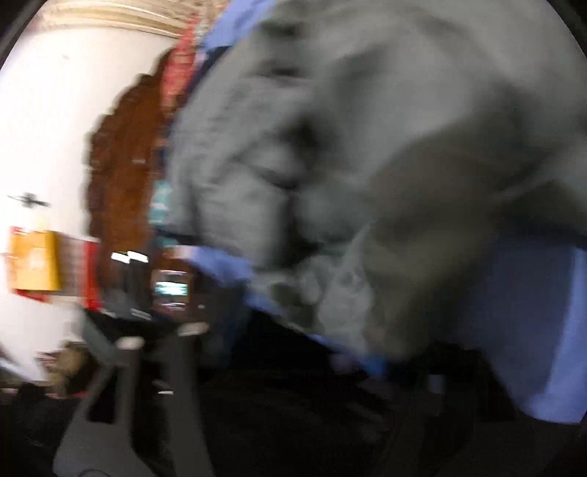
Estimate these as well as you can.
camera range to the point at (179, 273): 29.2 inches
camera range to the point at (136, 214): 36.4 inches
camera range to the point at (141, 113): 35.1 inches
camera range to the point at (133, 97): 33.2 inches
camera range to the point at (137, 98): 33.9 inches
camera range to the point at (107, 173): 31.8 inches
